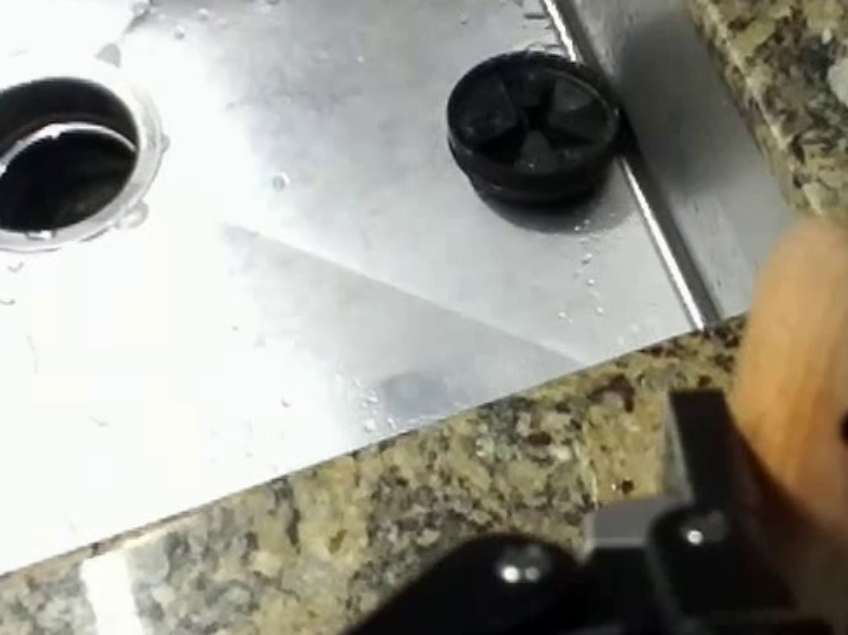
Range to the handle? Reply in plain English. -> From the viewpoint of this photo, the handle is 15.2 cm away.
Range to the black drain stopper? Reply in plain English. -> From the viewpoint of this photo, the black drain stopper is 61.8 cm away.
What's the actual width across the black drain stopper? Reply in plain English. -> Side to side, the width of the black drain stopper is about 8.7 cm.
